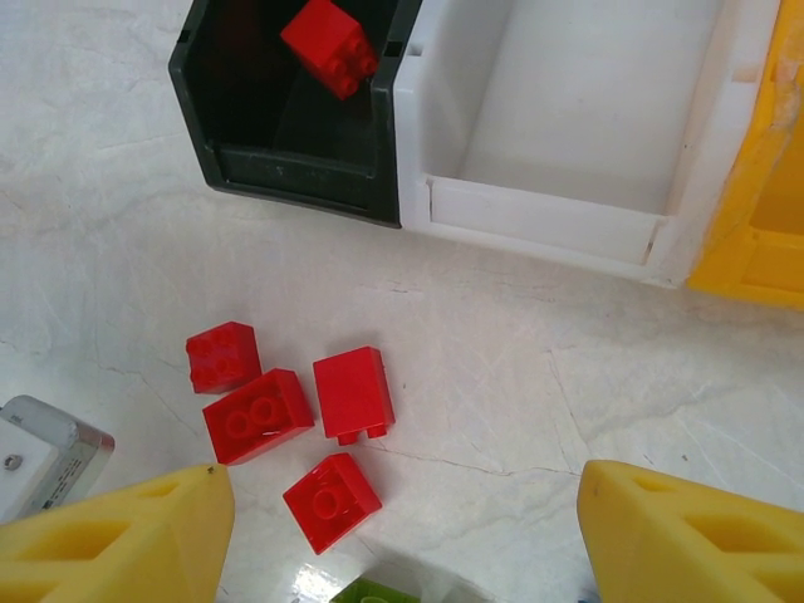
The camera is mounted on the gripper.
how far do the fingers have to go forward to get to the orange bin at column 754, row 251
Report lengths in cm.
~9 centimetres
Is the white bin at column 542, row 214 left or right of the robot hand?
right
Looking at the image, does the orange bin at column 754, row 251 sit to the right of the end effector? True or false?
true
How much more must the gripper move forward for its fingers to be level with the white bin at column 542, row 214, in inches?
~5 inches
